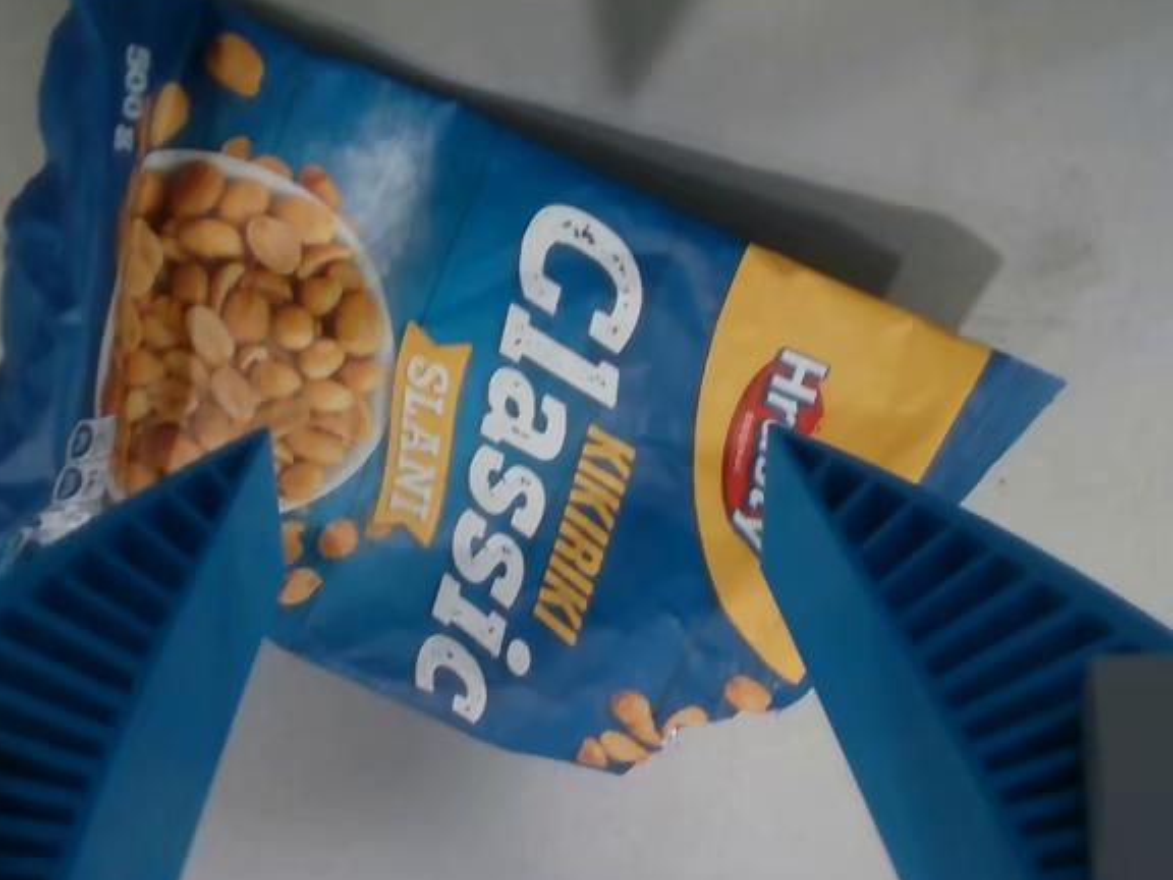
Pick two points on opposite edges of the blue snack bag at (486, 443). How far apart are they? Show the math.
Actual span ≈ 13.7 cm
Edges: (414, 702), (567, 159)
Span in pixels = √((567 - 414)² + (702 - 159)²) = 564 px
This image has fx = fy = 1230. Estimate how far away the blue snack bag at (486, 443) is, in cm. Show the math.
Distance from the camera = focal length · actual span / span in pixels = 1230 · 13.7 / 564 = 29.9 cm
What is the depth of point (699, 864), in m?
0.35
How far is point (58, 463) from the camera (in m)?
0.25
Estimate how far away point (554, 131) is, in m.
0.27
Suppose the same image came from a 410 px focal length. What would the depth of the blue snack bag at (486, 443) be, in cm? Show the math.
Distance from the camera = focal length · actual span / span in pixels = 410 · 13.7 / 564 = 10.0 cm
